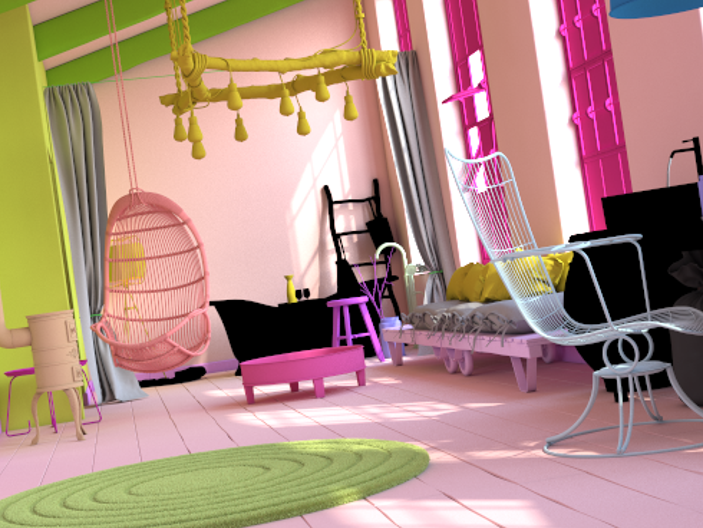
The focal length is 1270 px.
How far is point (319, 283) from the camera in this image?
13.2 metres

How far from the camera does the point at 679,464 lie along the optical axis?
4.37 meters

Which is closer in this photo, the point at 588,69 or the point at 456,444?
the point at 456,444

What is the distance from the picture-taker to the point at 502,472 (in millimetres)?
4676

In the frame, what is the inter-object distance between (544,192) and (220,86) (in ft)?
17.0

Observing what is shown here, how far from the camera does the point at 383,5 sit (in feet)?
42.4

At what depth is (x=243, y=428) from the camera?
7365 millimetres

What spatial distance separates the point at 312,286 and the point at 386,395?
5.10 m

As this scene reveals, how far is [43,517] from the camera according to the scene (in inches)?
190

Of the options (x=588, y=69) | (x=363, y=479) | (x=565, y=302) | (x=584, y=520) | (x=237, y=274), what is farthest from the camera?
(x=237, y=274)

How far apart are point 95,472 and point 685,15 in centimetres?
366

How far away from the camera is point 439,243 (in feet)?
37.2

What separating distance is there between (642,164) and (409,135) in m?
4.38

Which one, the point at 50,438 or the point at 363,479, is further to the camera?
the point at 50,438

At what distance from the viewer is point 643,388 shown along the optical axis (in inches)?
257

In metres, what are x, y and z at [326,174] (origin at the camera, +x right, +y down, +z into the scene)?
(-0.26, -0.93, 13.22)

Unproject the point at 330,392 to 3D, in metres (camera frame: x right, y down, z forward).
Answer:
(-0.15, 0.90, 8.91)

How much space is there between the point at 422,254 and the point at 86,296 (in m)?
3.00

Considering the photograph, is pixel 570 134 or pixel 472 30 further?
pixel 472 30

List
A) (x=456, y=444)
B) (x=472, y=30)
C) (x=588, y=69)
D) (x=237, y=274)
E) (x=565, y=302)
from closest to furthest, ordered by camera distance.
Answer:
(x=456, y=444) → (x=565, y=302) → (x=588, y=69) → (x=472, y=30) → (x=237, y=274)

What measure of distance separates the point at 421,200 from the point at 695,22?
5.20 meters

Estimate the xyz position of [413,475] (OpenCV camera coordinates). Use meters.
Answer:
(0.23, 0.80, 4.82)

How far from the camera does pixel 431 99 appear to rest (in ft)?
37.1
